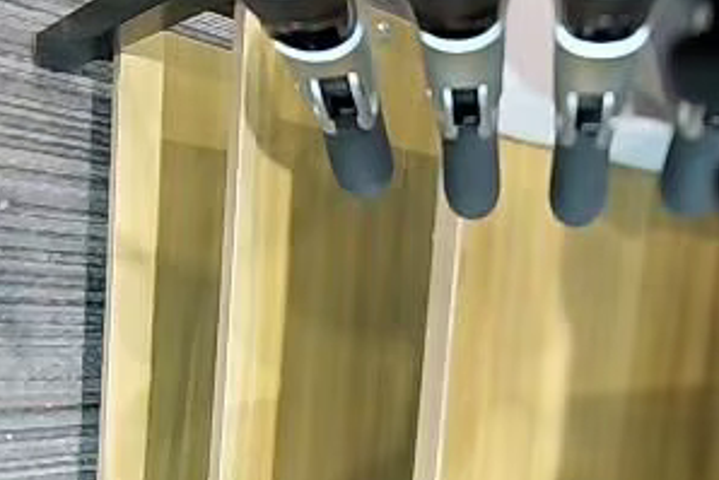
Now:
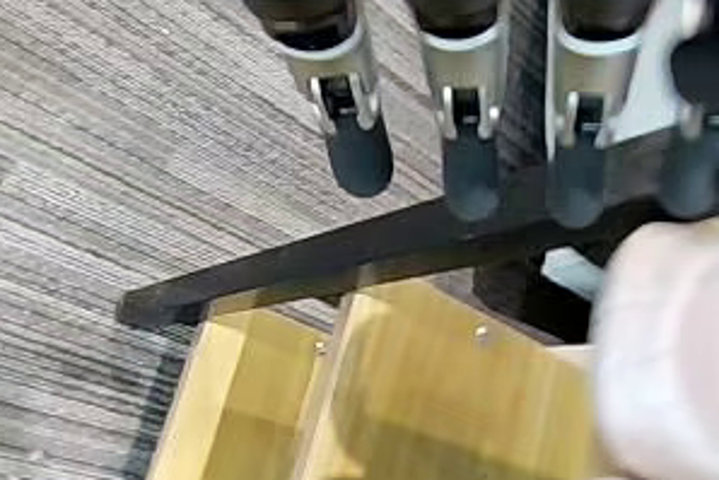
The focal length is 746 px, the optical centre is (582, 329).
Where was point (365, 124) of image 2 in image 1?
on the gripper
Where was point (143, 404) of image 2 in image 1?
[87, 146]
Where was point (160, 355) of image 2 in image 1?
[88, 97]
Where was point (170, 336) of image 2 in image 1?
[91, 75]
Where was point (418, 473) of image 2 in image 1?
hidden
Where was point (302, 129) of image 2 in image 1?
out of view
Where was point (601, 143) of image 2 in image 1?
on the gripper
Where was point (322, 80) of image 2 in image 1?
on the gripper
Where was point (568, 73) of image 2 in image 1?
on the gripper
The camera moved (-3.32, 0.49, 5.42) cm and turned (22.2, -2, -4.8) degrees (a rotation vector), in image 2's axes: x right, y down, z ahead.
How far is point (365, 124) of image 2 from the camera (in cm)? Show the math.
Match in image 1: it moves with the camera, so can't triangulate
Estimated depth: about 15.2 cm
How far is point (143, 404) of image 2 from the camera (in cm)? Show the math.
Match in image 1: (87, 146)
Lens distortion: small
With the camera's turn undone = (87, 146) rotated by (-22.2, 2, 4.8) degrees = (141, 402)
Disparity in x = 141 - 143 = -2 px, too small to triangulate
Estimated depth: about 53.5 cm
